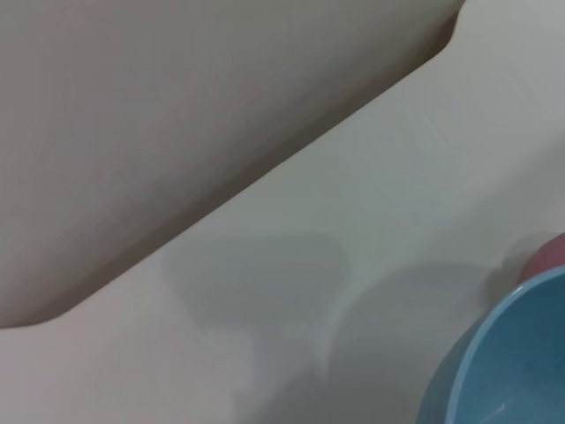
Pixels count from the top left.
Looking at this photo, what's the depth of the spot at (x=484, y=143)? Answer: Approx. 34.6 cm
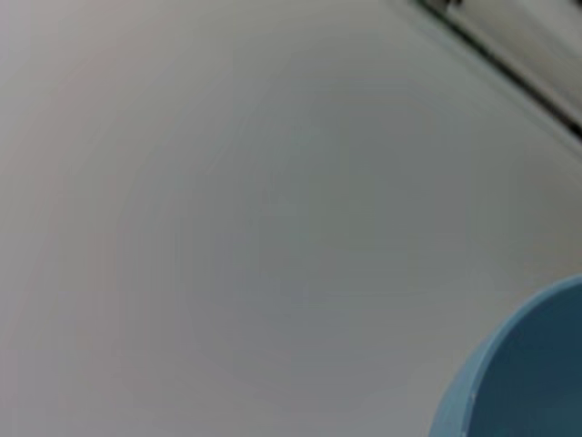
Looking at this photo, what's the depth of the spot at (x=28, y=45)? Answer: Approx. 43.5 cm
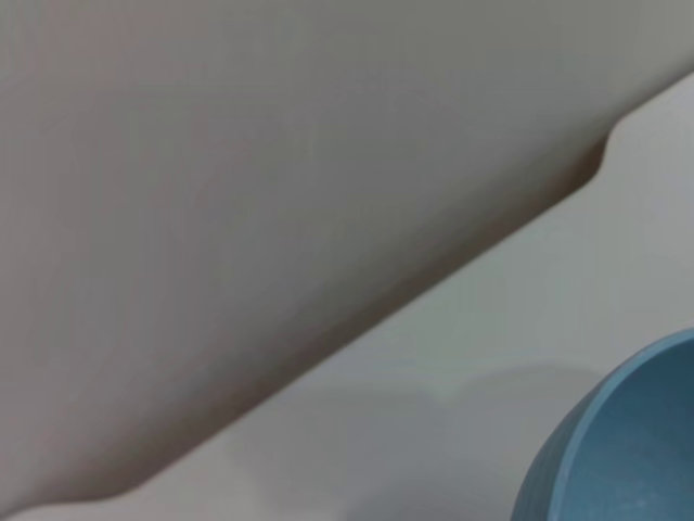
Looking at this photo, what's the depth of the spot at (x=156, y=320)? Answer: Approx. 28.6 cm
